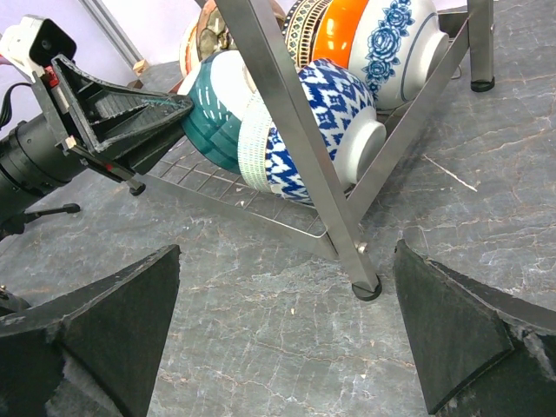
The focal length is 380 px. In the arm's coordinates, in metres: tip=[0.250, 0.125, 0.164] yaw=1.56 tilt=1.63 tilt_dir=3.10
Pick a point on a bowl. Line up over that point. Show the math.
Bowl: at (219, 87)
Where the gripper would land: (375, 380)
Offset right in the picture ≈ -0.061 m
Offset up in the picture ≈ 0.184 m
Picture right, in the arm's axes = (cos(yaw), sin(yaw)) = (cos(1.56), sin(1.56)) = (0.011, 1.000)
Picture up, in the arm's axes = (-sin(yaw), cos(yaw)) = (-1.000, 0.011)
Move = offset right × picture right + offset up × picture up = -0.061 × (0.011, 1.000) + 0.184 × (-1.000, 0.011) = (-0.185, -0.059) m
New position = tip + move = (0.250, 0.125) + (-0.185, -0.059) = (0.065, 0.066) m
Distance to move = √((-0.185)² + (-0.059)²) = 0.194 m
Lined up to begin with (within 0.02 m)? 0.194 ≥ 0.02, so no
